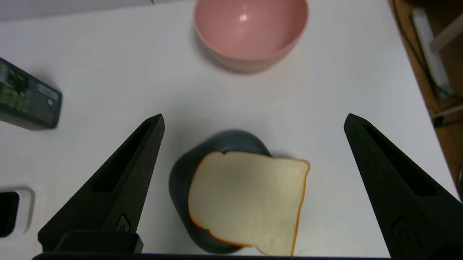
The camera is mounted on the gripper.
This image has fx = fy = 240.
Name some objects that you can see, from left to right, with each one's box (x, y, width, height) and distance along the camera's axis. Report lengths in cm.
1. dark gray plate: [169, 130, 102, 124], 29.7 cm
2. bread slice: [188, 152, 122, 104], 26.5 cm
3. pink bowl: [194, 0, 115, 73], 38.0 cm
4. white power strip: [411, 8, 43, 91], 114.7 cm

